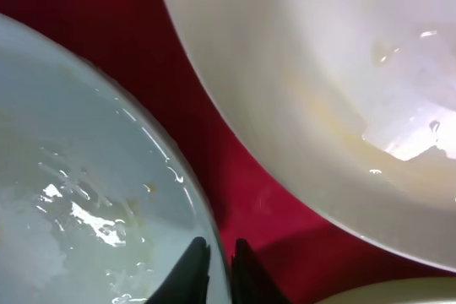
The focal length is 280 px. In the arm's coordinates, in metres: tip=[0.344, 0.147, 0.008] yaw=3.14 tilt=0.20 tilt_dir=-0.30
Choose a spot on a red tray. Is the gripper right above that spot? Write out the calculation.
Red tray: pixel (263, 194)
Spot straight below the gripper: (222, 232)
Offset right in the image ~ 0.014 m
Offset up in the image ~ 0.017 m
Image right, in the arm's axes = (cos(yaw), sin(yaw)) = (cos(3.14), sin(3.14)) = (-1.000, 0.002)
Image up, in the arm's axes = (-sin(yaw), cos(yaw)) = (-0.002, -1.000)
Move = offset right * image right + offset up * image up = 0.014 * (-1.000, 0.002) + 0.017 * (-0.002, -1.000) = (-0.014, -0.017) m
New position = tip + move = (0.344, 0.147) + (-0.014, -0.017) = (0.330, 0.130) m
Distance to move = sqrt((-0.014)**2 + (-0.017)**2) = 0.022 m
Lined up (within 0.02 m)? 0.022 >= 0.02, so no
